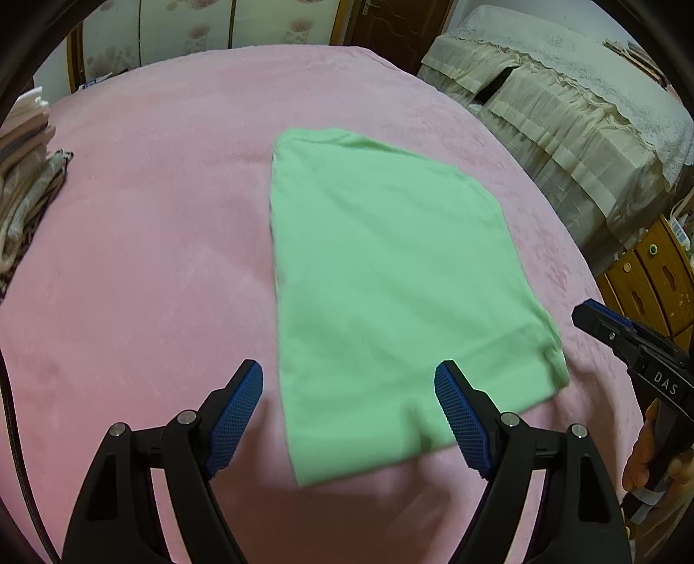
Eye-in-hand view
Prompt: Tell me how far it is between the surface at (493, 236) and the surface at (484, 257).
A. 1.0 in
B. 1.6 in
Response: B

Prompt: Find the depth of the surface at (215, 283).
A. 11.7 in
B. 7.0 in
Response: B

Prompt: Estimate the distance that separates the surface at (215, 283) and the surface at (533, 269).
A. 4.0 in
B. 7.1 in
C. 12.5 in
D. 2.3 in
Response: C

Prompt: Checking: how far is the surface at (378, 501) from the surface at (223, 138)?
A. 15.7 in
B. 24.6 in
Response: A

